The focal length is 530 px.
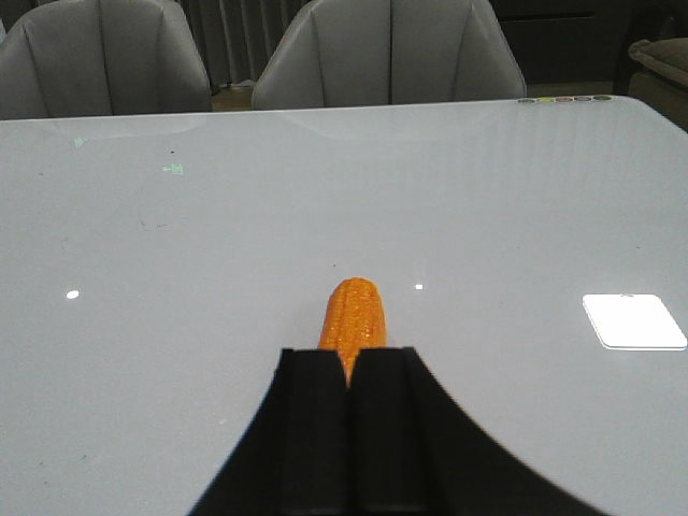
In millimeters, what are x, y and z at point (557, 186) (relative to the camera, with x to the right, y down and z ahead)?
(230, -63, 565)

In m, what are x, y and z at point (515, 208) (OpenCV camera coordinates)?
(0.174, -0.037, 0.529)

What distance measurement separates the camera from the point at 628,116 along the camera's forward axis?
74.7cm

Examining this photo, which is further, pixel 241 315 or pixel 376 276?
pixel 376 276

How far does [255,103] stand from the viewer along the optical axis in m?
0.926

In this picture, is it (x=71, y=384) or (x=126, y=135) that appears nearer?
(x=71, y=384)

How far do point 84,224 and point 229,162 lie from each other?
19.2 centimetres

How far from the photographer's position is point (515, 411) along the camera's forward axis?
31.5cm

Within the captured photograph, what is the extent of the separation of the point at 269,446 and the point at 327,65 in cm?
95.3

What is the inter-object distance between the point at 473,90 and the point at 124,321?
0.774m

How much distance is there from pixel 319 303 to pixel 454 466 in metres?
0.340

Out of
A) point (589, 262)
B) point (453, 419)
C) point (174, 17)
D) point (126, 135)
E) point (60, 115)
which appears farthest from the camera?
point (60, 115)

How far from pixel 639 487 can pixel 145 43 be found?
3.663 ft

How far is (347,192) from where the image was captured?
57.8 centimetres

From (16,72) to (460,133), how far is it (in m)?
0.905

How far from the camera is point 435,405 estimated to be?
0.089m

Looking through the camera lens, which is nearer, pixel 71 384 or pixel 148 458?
pixel 148 458

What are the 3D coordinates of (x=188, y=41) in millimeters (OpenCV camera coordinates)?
(-298, -401, 1046)

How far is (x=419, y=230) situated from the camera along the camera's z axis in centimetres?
50.1

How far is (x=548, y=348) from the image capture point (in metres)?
0.357

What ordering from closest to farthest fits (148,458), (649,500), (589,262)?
(649,500)
(148,458)
(589,262)

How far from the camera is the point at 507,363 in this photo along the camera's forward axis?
0.347 meters

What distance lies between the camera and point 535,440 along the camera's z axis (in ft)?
0.973
